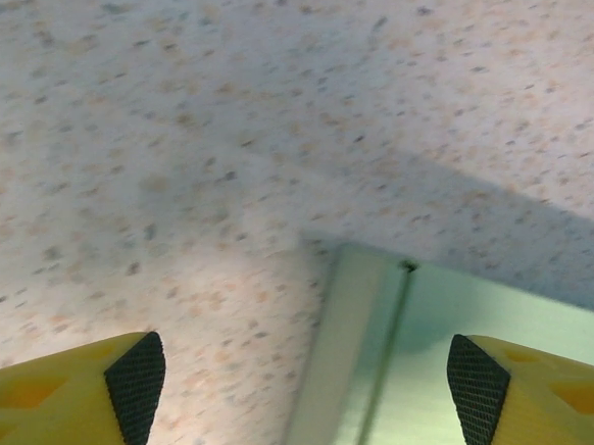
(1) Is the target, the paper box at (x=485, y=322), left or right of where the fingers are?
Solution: right
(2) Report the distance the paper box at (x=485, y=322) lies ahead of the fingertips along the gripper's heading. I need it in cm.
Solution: about 1.2 cm
